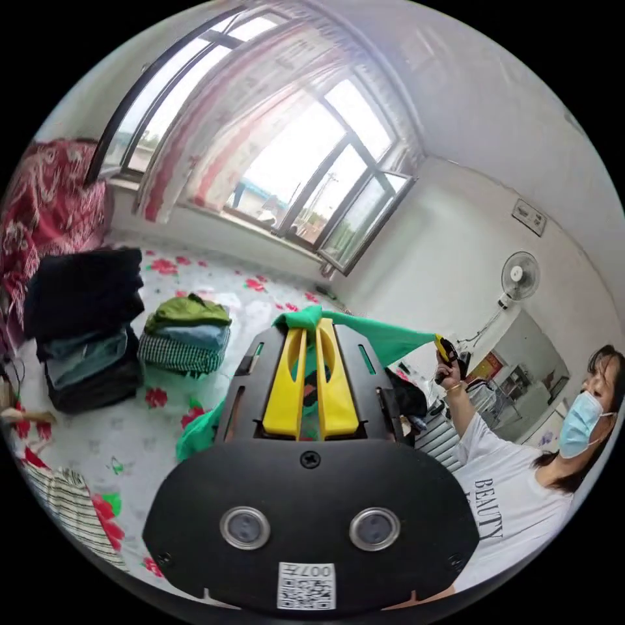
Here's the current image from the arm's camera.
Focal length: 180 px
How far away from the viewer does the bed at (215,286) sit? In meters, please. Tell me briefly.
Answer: Close to 1.14 m.
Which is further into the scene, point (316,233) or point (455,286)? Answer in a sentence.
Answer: Point (316,233) is farther.
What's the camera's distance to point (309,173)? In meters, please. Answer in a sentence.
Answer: I'd estimate 1.60 m.
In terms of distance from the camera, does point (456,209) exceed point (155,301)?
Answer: yes
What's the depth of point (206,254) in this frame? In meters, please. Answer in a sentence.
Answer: Point (206,254) sits about 1.39 m away.
